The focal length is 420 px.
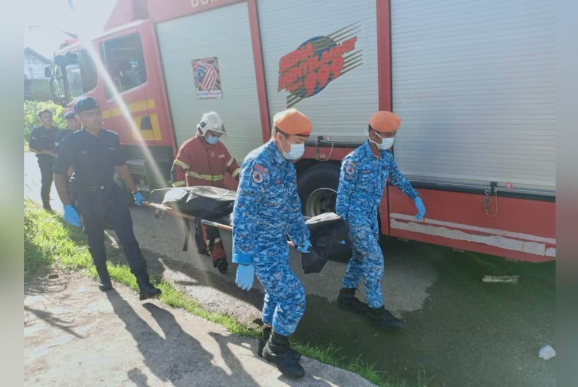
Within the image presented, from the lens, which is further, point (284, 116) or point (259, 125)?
point (259, 125)

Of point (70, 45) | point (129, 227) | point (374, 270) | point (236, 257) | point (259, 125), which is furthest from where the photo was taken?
point (70, 45)

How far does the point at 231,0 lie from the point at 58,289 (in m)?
3.60

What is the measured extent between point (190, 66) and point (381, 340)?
13.6 ft

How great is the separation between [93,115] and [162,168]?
9.41 feet

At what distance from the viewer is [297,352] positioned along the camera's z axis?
299 centimetres

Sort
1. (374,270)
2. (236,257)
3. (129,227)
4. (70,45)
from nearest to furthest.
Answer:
(236,257)
(374,270)
(129,227)
(70,45)

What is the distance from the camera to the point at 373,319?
348 centimetres

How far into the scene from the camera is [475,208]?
356cm

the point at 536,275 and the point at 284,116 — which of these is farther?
the point at 536,275

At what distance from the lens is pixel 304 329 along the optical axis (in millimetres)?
3516

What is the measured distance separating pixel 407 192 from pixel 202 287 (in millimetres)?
2290

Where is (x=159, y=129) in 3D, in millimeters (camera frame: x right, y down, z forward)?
(-1943, -956, 6332)

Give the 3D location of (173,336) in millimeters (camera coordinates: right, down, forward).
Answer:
(-901, 1118, 3305)

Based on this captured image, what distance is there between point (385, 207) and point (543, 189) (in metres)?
1.39

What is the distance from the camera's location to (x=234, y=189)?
5469 mm

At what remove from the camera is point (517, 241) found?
134 inches

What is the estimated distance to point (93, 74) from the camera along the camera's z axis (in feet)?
23.1

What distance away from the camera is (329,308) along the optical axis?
3803mm

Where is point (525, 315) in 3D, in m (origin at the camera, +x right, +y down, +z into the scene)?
(1.94, 1.00, 3.47)

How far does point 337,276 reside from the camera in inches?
175

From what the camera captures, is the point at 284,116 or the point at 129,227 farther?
the point at 129,227

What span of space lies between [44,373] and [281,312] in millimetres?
1701
